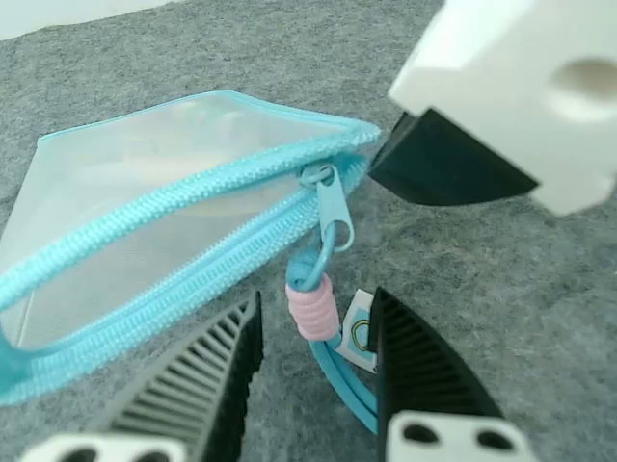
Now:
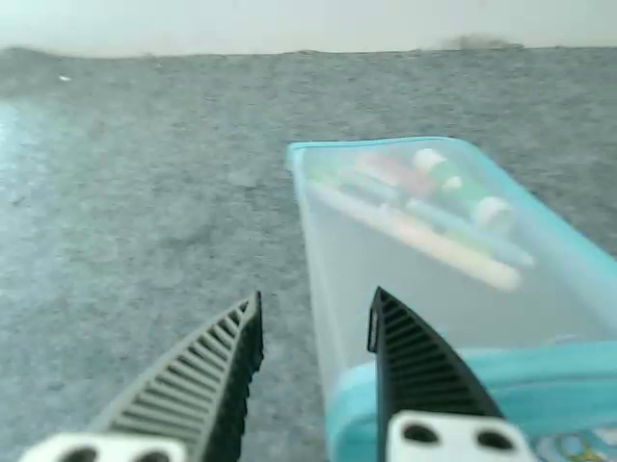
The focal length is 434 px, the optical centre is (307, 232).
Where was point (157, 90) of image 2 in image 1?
out of view
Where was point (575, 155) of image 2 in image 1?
[327, 78]
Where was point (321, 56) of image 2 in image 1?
[67, 30]
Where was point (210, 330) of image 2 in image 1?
on the gripper
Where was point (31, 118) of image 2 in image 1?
out of view
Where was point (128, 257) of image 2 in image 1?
out of view
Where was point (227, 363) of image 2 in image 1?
on the gripper
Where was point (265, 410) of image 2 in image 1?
[70, 424]
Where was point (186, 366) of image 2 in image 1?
on the gripper
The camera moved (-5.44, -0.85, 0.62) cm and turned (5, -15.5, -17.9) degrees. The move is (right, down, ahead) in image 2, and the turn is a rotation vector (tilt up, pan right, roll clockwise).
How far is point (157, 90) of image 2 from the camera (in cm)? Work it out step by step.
Match in image 1: out of view, so can't triangulate
Estimated depth: about 40.5 cm
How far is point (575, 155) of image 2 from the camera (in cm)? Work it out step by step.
Match in image 1: (327, 78)
Lens distortion: small
With the camera's turn undone = (327, 78) rotated by (-5, 15.5, 17.9) degrees = (489, 143)
Shift in x = 489 - 575 = -86 px
Pixels from centre = 489 - 307 = 182 px
Depth = (focal length * move right - pixels from centre * move ahead) / shift = (434 * (-5.44) - 182 * 0.62) / (-86) = (-2360.96 - 112.84) / (-86) = -2473.8 / (-86) = 28.8 cm
